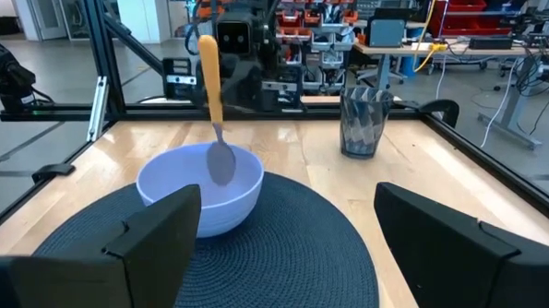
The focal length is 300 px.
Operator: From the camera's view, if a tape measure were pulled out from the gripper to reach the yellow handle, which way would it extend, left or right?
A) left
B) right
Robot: A) left
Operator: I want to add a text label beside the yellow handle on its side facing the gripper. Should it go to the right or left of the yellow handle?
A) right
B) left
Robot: A) right
